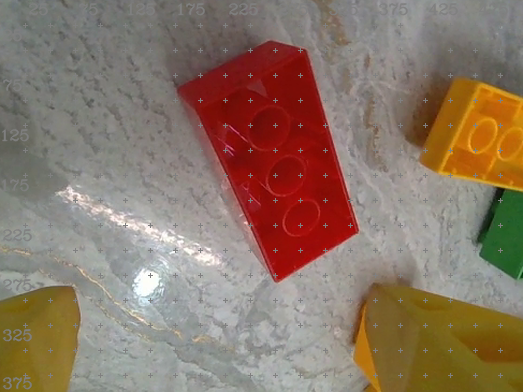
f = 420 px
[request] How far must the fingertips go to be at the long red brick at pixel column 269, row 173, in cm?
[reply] around 4.0 centimetres
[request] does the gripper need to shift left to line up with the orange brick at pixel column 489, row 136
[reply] no
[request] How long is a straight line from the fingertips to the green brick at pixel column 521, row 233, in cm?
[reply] around 15.7 centimetres
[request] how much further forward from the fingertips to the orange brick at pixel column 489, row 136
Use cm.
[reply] around 6.4 centimetres
